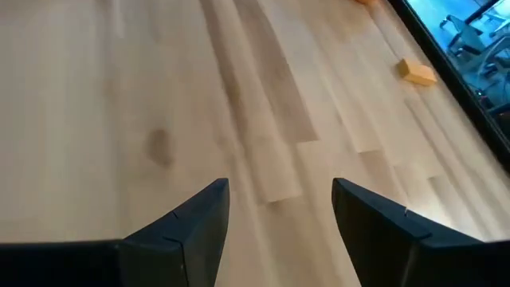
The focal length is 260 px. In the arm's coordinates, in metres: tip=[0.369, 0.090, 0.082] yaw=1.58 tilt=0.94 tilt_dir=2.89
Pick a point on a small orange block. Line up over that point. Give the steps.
Small orange block: pixel (415, 72)
Spot straight below the gripper: (230, 233)
Gap right in the picture ≈ 0.264 m
Gap up in the picture ≈ 0.252 m
Picture right, in the arm's axes = (cos(yaw), sin(yaw)) = (cos(1.58), sin(1.58)) = (-0.009, 1.000)
Picture up, in the arm's axes = (-sin(yaw), cos(yaw)) = (-1.000, -0.009)
Move = gap right × picture right + gap up × picture up = 0.264 × (-0.009, 1.000) + 0.252 × (-1.000, -0.009) = (-0.254, 0.262) m
Target = tip + move = (0.369, 0.090) + (-0.254, 0.262) = (0.115, 0.352) m
Distance to move = √((-0.254)² + 0.262²) = 0.365 m
Lined up to begin with (within 0.02 m)? 0.365 ≥ 0.02, so no
